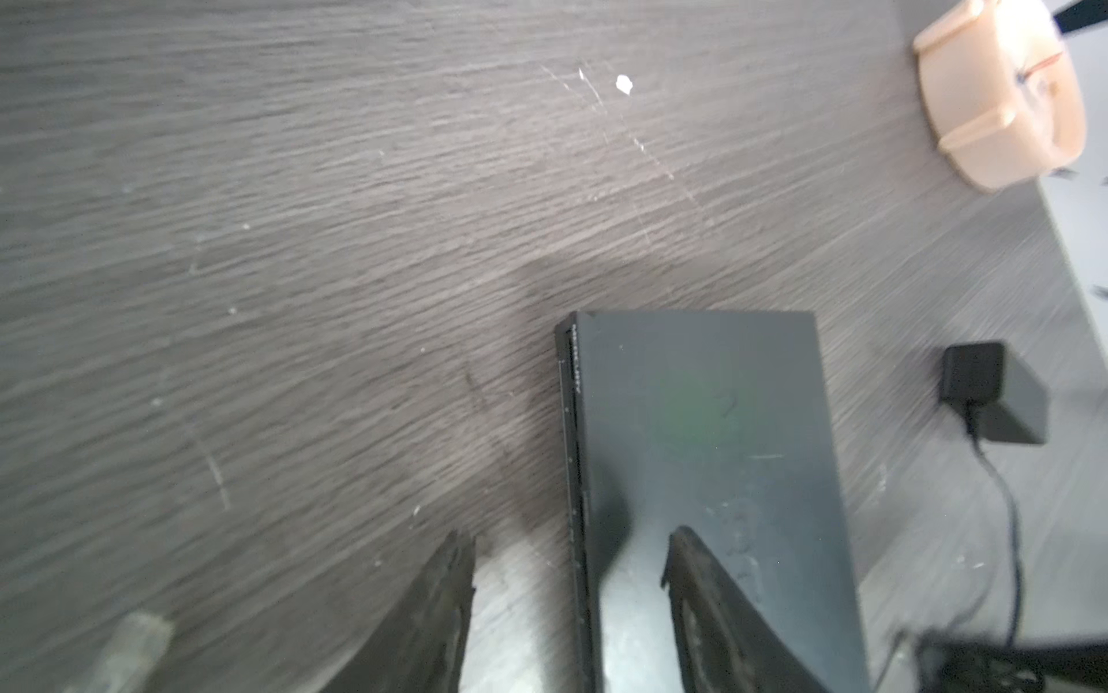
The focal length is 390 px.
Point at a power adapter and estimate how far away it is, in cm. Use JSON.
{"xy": [990, 388], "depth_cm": 20.5}
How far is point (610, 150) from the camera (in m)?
0.154
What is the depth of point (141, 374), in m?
0.090
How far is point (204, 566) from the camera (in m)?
0.089
